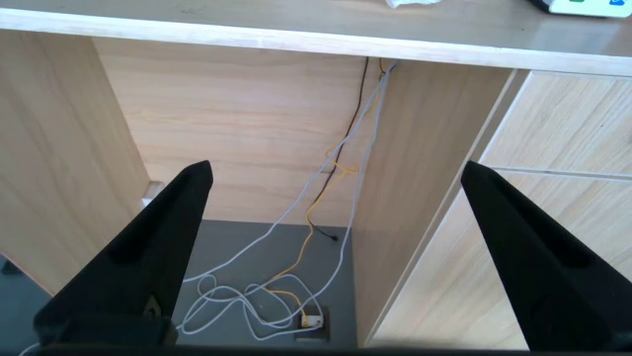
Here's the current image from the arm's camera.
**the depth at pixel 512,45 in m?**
0.270 metres

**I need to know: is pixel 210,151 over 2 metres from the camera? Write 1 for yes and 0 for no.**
0

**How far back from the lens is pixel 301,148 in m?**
1.103 metres

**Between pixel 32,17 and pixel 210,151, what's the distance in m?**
0.887 metres

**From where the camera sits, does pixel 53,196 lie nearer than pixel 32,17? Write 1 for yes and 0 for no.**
0

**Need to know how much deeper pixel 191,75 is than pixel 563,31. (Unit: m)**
0.610 metres

